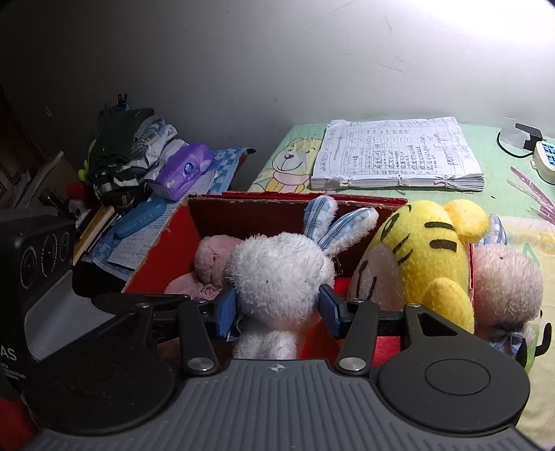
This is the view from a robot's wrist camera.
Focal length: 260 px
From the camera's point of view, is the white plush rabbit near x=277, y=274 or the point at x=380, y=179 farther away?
The point at x=380, y=179 lies farther out.
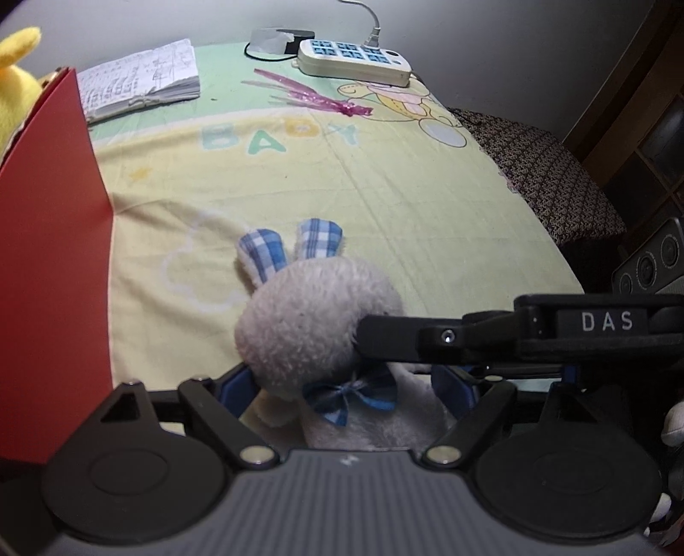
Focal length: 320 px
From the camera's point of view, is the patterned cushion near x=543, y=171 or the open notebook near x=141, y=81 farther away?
The patterned cushion lies farther out.
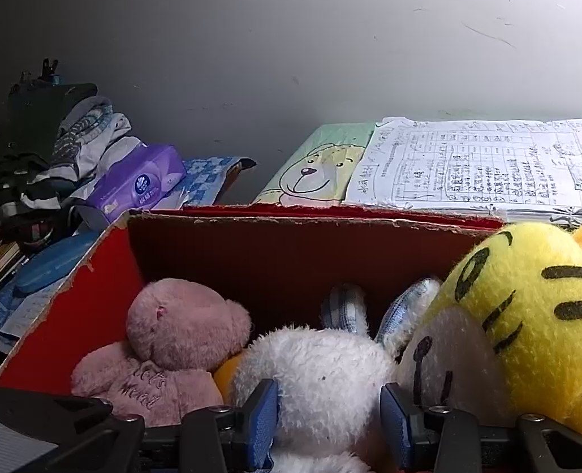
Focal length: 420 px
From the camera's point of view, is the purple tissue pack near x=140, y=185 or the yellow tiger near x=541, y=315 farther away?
The purple tissue pack lies farther out.
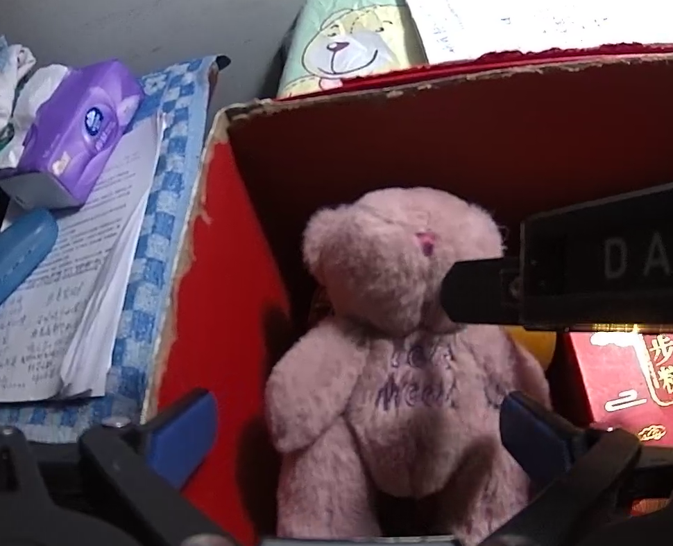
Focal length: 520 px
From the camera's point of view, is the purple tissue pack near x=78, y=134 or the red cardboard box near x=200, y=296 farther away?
The purple tissue pack lies farther out.
